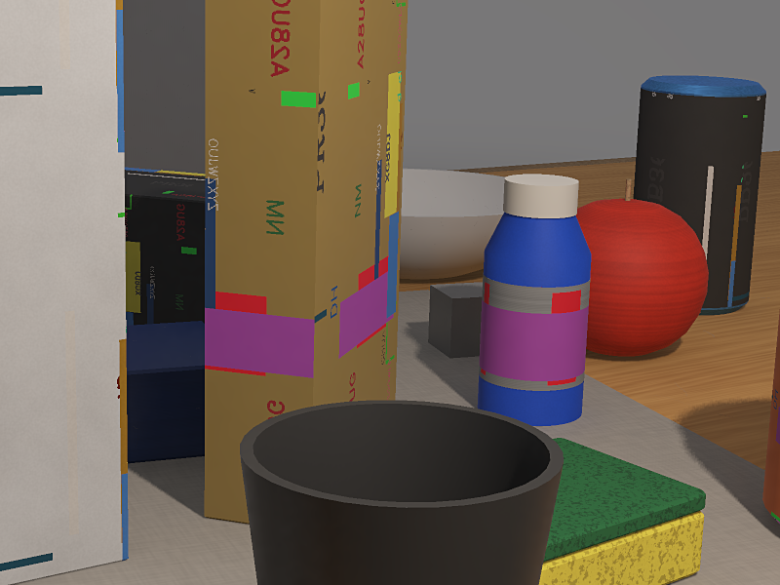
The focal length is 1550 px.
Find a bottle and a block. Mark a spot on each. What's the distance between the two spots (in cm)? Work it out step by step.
Bottle: at (535, 304), depth ≈ 61.5 cm
Block: at (455, 319), depth ≈ 71.9 cm
Gap in the image plane ≈ 2.8 cm
Depth gap = 71.9 - 61.5 = 10.4 cm
Total distance = sqrt(gap in the image plane^2 + depth gap^2) = sqrt(2.8^2 + 10.4^2) = 10.8 cm
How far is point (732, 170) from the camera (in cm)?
80.6
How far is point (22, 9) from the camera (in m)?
0.428
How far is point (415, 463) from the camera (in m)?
0.382
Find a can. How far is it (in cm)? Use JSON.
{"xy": [706, 171], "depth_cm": 80.4}
